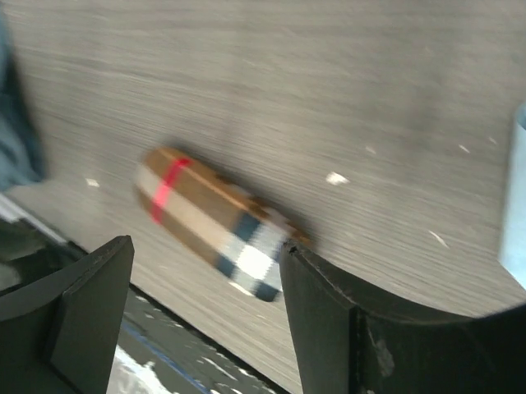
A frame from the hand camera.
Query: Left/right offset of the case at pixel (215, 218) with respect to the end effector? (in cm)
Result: 0.7 cm to the right
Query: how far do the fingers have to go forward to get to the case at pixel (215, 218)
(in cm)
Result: 6.7 cm
